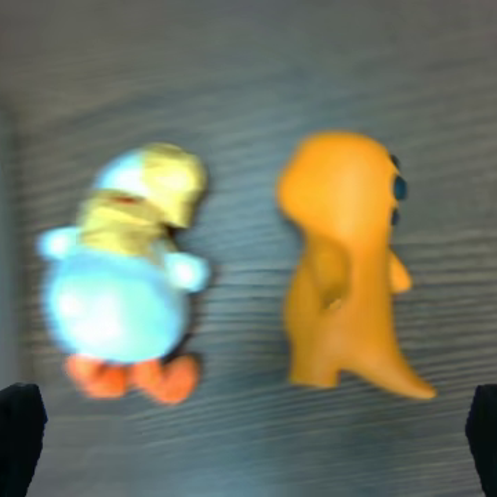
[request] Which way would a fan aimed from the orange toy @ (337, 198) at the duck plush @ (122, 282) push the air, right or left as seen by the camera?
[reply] Left.
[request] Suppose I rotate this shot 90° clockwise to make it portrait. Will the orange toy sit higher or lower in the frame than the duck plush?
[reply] Lower.
